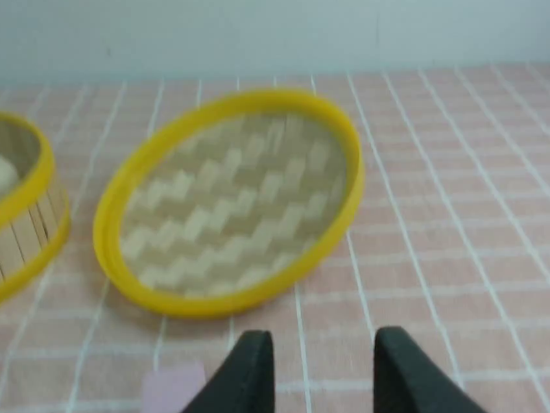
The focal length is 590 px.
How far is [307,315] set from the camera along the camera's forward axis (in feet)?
1.385

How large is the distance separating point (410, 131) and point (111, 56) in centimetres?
39.5

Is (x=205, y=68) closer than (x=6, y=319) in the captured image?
No

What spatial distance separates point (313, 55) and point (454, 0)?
0.189 meters

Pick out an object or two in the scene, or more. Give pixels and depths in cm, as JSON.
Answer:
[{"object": "cube", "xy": [170, 392], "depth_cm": 32.9}]

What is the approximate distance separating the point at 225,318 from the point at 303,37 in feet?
1.498

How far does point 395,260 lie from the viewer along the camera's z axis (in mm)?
468

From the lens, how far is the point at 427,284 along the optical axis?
44.3cm

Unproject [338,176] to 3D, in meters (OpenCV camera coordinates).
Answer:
(0.050, -0.024, 0.460)

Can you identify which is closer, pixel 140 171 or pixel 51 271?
pixel 51 271

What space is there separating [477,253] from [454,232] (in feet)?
0.104

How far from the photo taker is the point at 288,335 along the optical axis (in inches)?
16.04

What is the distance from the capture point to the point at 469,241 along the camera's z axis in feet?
1.582

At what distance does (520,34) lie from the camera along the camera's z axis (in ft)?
2.528

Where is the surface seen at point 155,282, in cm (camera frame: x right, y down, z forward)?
(-9.1, 5.8, 45.1)

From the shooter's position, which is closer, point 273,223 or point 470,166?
point 273,223

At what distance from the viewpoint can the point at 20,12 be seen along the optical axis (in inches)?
29.09

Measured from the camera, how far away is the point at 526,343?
0.389 m
